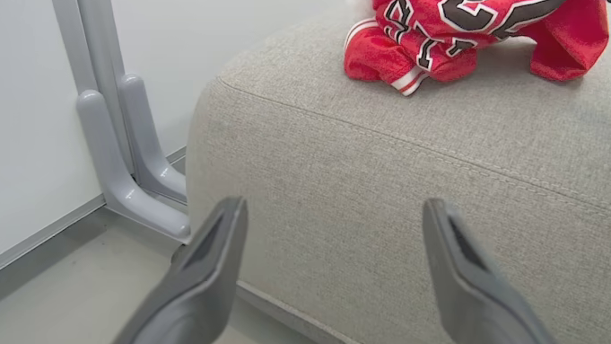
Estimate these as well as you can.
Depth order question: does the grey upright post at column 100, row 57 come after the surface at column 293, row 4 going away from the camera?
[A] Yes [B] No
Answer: B
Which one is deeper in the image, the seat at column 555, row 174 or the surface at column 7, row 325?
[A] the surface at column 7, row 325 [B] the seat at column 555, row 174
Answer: A
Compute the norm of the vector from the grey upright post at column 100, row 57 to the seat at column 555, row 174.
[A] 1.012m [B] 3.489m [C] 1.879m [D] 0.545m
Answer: D
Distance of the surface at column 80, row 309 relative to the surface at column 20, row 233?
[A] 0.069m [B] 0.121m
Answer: B
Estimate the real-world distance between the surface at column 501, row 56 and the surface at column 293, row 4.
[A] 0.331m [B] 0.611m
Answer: B
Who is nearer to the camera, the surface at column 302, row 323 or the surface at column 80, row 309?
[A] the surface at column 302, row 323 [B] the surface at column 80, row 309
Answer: A
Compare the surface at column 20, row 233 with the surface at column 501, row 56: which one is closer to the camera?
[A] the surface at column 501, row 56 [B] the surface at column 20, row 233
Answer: A
